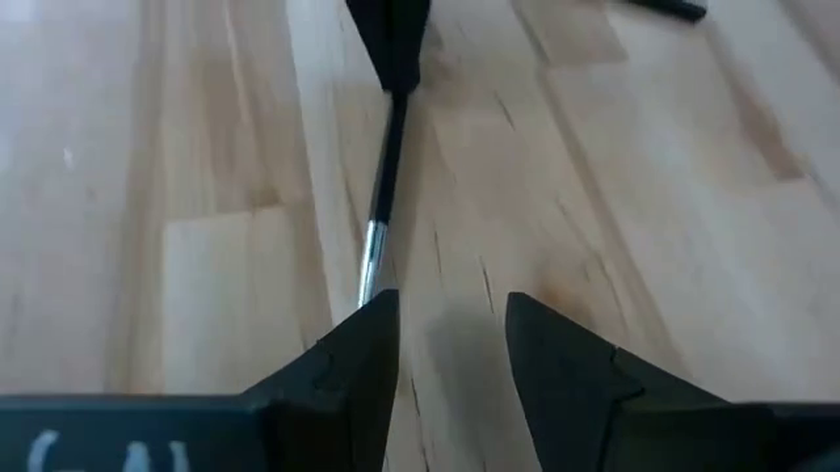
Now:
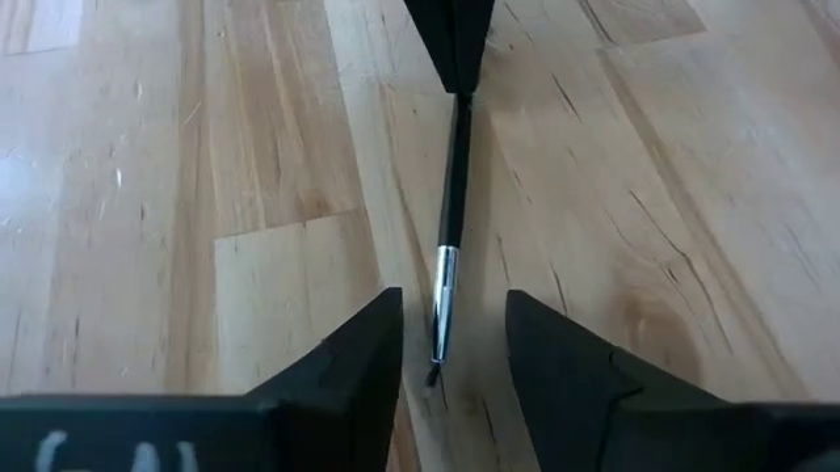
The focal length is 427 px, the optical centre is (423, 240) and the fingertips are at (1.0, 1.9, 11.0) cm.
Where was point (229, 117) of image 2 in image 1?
[186, 109]
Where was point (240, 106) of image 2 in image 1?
[198, 99]
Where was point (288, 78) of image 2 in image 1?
[247, 75]
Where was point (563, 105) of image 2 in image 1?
[501, 116]
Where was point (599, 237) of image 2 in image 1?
[524, 235]
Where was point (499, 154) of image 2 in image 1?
[437, 154]
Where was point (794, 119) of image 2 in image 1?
[697, 146]
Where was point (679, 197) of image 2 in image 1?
[596, 204]
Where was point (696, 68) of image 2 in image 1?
[620, 94]
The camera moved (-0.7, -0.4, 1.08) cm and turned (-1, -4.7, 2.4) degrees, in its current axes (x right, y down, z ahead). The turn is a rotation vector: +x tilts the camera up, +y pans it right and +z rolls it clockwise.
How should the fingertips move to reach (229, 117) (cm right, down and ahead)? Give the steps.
In image 1: (186, 109)
Lens distortion: small
Corrected for the turn = (186, 109) rotated by (1, 4.7, -2.4) degrees = (224, 115)
Parallax in x = 224 - 229 = -5 px, too small to triangulate
Estimated depth ≈ 13.5 cm
Right of the camera = (x - centre x) * depth / focal length = (229 - 423) * 13.5 / 427 = -6.1 cm
Down from the camera = (y - centre y) * depth / focal length = (117 - 240) * 13.5 / 427 = -3.9 cm
From the fingertips = (right, down, depth) - fingertips = (-6.1, -3.9, 13.5) - (1.0, 1.9, 11.0) = (-7.1, -5.8, 2.5) cm
Would closing now pinch that exact spot? no
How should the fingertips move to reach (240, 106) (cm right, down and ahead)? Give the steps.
In image 1: (198, 99)
Lens distortion: small
Corrected for the turn = (198, 99) rotated by (1, 4.7, -2.4) degrees = (234, 105)
Parallax in x = 234 - 240 = -6 px, too small to triangulate
Estimated depth ≈ 13.7 cm
Right of the camera = (x - centre x) * depth / focal length = (240 - 423) * 13.7 / 427 = -5.9 cm
Down from the camera = (y - centre y) * depth / focal length = (106 - 240) * 13.7 / 427 = -4.3 cm
From the fingertips = (right, down, depth) - fingertips = (-5.9, -4.3, 13.7) - (1.0, 1.9, 11.0) = (-6.9, -6.2, 2.7) cm
Would closing now pinch that exact spot? no
